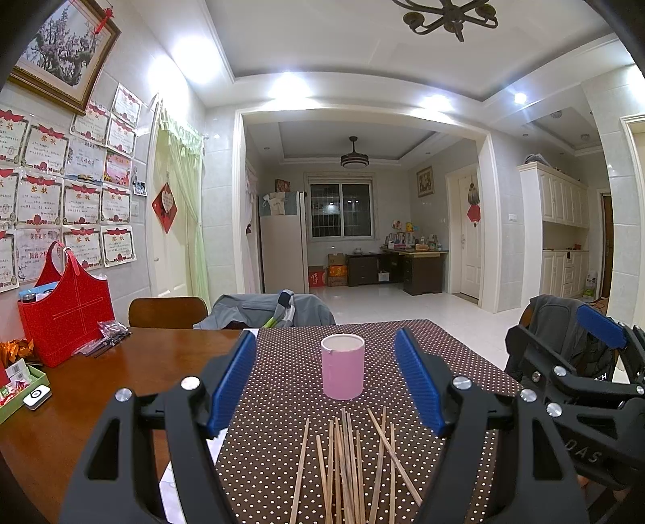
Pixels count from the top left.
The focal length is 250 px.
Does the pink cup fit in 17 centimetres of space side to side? yes
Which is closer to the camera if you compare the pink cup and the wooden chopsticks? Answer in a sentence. In this photo, of the pink cup and the wooden chopsticks, the one closer to the camera is the wooden chopsticks.
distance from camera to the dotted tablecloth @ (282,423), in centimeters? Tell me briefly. The dotted tablecloth is at a depth of 35.3 centimetres.
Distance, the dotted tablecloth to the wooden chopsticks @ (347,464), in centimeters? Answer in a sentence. The vector from the dotted tablecloth to the wooden chopsticks has a length of 13.9 centimetres.
